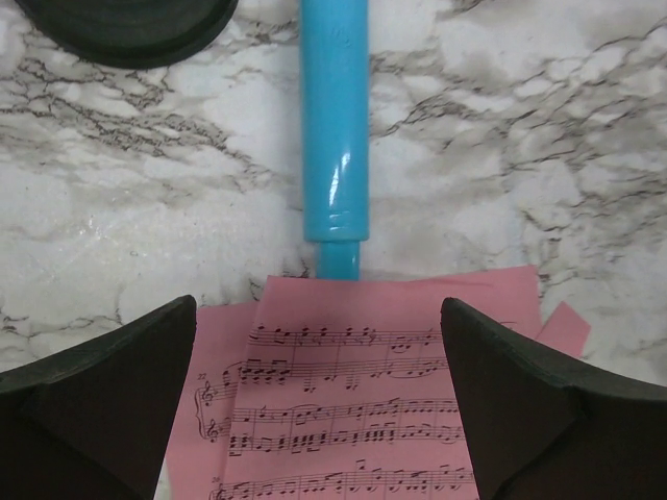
To place a caption next to the pink page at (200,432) outside the gap between the pink page and the gripper, should it sit to the right or left of the pink page?
[a] right
[b] left
[b]
If the light-blue tube is tapped gently on its left side as the camera sees it, so it shifts a bit, are the pink page and the light-blue tube closer together or further apart afterwards?
[a] closer together
[b] further apart
[b]
Ranking the objects by how close they appear to the image's bottom edge, closest first, does the pink page rank above the light-blue tube?
[a] no
[b] yes
[b]
